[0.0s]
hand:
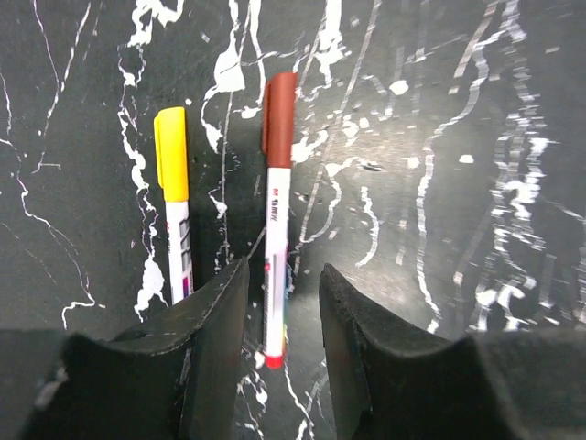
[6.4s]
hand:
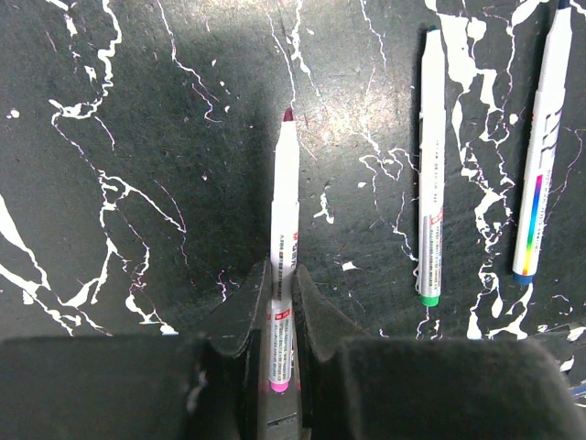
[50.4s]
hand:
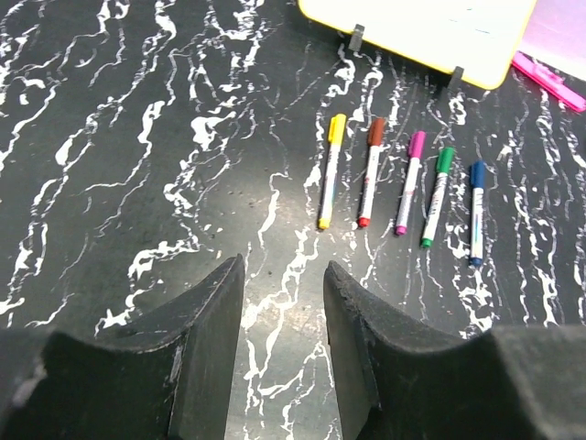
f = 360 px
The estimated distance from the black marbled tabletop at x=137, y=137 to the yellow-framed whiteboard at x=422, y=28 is 37 centimeters.
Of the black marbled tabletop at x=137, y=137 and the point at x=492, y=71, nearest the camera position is the black marbled tabletop at x=137, y=137.
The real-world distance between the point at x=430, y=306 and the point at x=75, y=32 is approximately 47 centimeters.
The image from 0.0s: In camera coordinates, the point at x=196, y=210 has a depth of 17 centimeters.
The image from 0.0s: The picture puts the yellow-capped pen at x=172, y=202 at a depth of 16 centimeters.
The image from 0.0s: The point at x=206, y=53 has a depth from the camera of 16 centimeters.
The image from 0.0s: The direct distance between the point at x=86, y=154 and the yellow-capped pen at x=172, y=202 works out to 5 centimeters.
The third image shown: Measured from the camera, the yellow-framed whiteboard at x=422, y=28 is 45 centimeters away.
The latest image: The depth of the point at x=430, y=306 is 38 centimeters.
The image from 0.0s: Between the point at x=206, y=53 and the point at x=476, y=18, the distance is 13 centimeters.
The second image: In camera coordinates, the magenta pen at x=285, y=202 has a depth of 13 centimeters.
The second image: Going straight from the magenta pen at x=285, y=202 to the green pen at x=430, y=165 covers 7 centimeters.
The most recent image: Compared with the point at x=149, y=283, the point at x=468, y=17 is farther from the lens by 15 centimeters.
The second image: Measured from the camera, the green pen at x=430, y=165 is 15 centimeters away.
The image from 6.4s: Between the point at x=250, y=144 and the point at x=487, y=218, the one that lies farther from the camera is the point at x=487, y=218.
